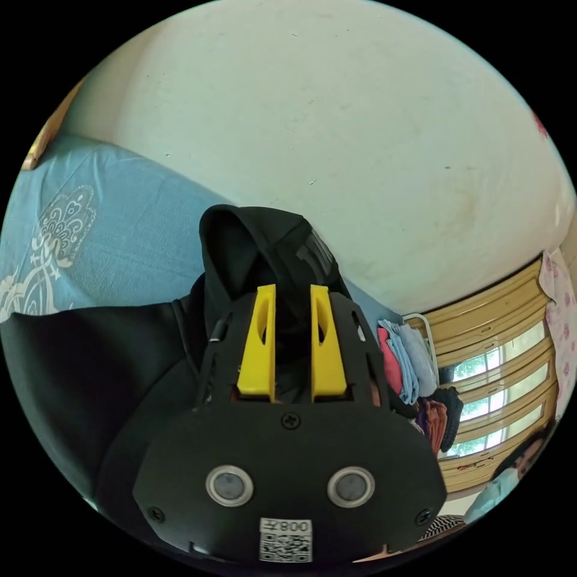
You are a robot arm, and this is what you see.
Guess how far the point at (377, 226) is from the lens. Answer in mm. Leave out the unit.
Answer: 340
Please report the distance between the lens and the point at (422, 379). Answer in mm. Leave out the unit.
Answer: 432
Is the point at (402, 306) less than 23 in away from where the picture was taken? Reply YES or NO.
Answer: NO
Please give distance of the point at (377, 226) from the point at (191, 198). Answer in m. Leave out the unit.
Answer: 0.382
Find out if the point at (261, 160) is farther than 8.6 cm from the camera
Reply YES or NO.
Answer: YES
